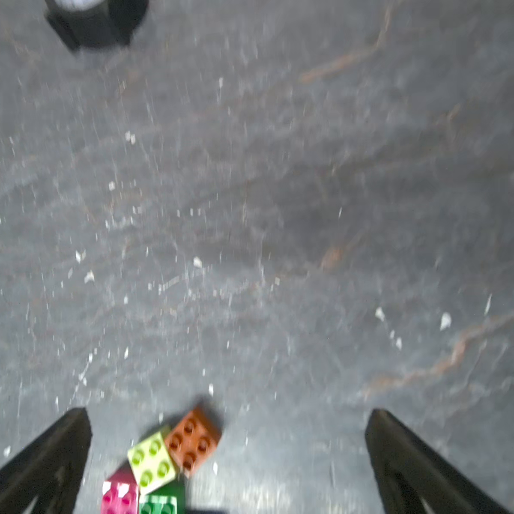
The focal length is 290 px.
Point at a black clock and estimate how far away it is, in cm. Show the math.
Pixel: (91, 24)
Endpoints: (51, 25), (138, 25)
Size in pixels = 138 - 51 = 87 px
True size ≈ 8.9 cm
Depth = focal length · true size / size in pixels = 290 · 8.9 / 87 = 29.7 cm
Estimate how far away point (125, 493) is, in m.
0.228
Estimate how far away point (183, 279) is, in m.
0.269
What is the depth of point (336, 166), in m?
0.262
